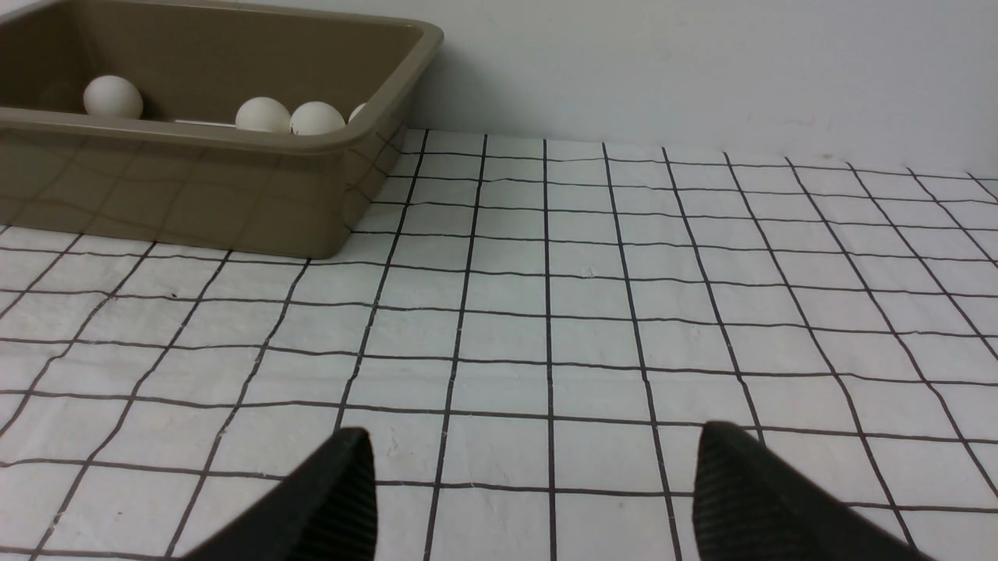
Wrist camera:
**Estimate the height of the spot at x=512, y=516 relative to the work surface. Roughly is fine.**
0 millimetres

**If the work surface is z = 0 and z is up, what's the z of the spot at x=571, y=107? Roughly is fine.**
28 millimetres

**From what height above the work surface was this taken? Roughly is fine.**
239 millimetres

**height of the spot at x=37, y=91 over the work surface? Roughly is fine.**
41 millimetres

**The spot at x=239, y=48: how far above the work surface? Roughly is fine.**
61 millimetres

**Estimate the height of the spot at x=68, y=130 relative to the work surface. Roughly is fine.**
81 millimetres

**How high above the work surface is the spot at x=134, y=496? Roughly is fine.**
0 millimetres

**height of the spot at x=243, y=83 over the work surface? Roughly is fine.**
34 millimetres

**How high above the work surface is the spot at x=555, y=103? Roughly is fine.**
30 millimetres

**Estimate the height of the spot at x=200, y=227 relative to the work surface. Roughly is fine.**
16 millimetres

